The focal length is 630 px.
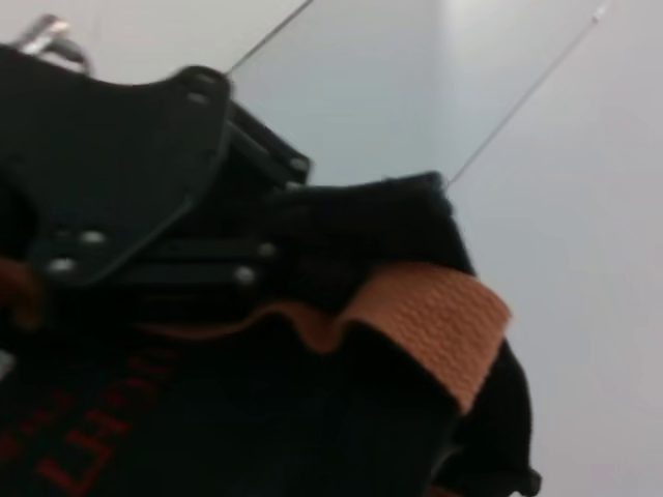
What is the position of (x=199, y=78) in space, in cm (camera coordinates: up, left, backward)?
(4.3, 3.5, -15.9)

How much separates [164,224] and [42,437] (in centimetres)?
4.7

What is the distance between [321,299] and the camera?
0.14 meters

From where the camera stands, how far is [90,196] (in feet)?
0.43

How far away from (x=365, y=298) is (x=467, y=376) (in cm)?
2.5

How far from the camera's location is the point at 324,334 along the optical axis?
0.445 ft

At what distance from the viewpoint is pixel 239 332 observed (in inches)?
5.56

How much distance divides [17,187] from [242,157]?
0.162 feet

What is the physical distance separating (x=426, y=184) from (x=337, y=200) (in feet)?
0.07

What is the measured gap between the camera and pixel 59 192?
0.13m

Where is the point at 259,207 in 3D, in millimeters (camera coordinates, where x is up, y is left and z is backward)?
(10, 18, -143)

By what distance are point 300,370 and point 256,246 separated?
0.03m

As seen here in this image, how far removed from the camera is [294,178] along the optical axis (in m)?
0.16

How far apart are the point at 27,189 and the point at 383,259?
74 mm

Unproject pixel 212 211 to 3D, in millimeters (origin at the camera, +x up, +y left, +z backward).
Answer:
(9, 30, -148)

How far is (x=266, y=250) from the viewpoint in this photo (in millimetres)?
137

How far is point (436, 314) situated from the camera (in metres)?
0.12

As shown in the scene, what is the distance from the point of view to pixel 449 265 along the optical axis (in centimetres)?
12.9
